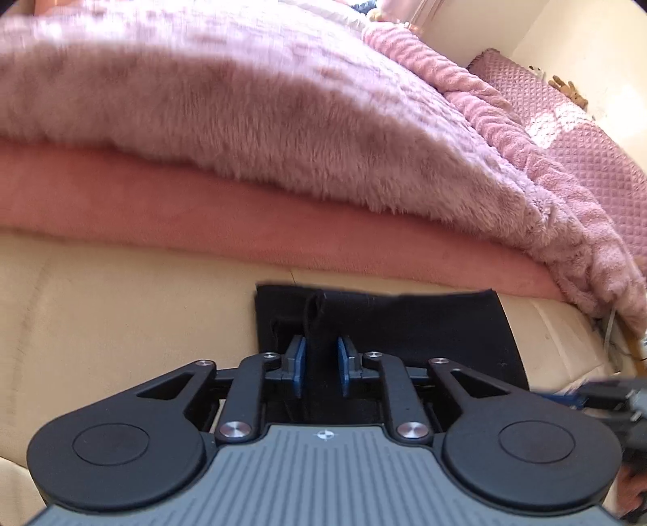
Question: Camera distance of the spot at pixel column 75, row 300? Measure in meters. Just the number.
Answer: 0.138

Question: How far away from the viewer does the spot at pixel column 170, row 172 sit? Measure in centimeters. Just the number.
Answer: 21.5

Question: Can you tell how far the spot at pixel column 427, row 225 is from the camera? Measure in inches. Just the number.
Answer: 12.5

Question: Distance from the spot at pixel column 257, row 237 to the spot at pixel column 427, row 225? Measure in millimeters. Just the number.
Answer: 189

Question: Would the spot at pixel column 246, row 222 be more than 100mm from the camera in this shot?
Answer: yes

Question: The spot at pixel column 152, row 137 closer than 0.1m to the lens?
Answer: no

